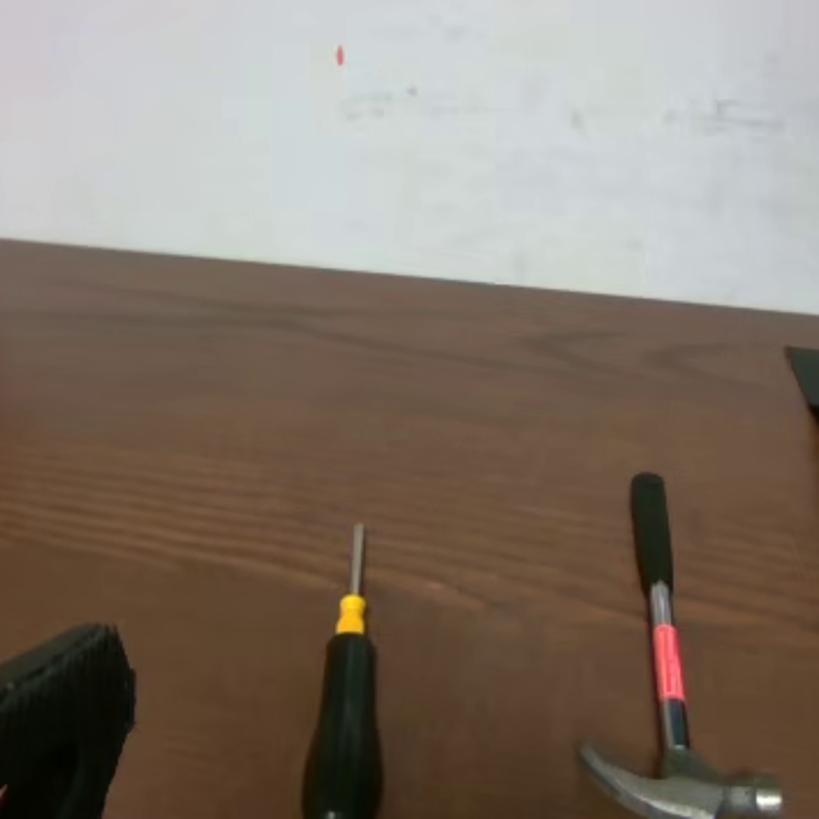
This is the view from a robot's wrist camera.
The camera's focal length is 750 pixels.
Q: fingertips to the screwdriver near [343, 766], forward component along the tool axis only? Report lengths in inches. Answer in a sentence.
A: The remaining forward travel before the fingers are even with the screwdriver near [343, 766] is 3.7 in.
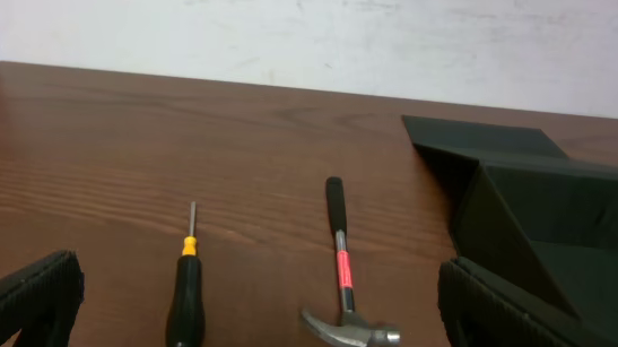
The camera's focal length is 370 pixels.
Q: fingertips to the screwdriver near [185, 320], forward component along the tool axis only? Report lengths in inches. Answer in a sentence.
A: The remaining forward travel before the fingers are even with the screwdriver near [185, 320] is 3.7 in.
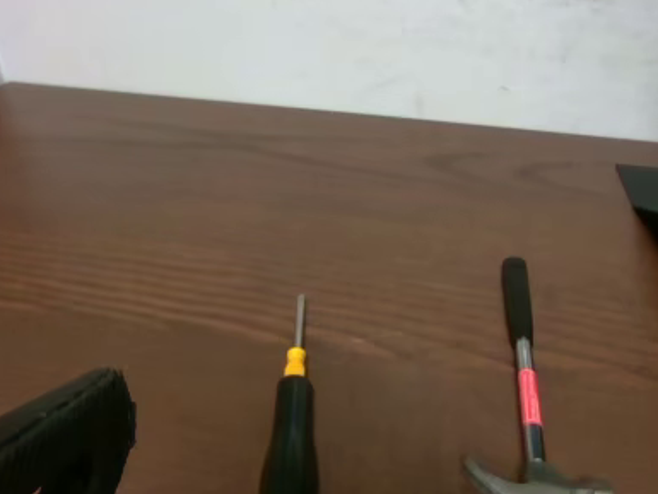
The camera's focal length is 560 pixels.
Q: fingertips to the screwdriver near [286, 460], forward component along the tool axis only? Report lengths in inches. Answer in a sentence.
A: The remaining forward travel before the fingers are even with the screwdriver near [286, 460] is 4.0 in.
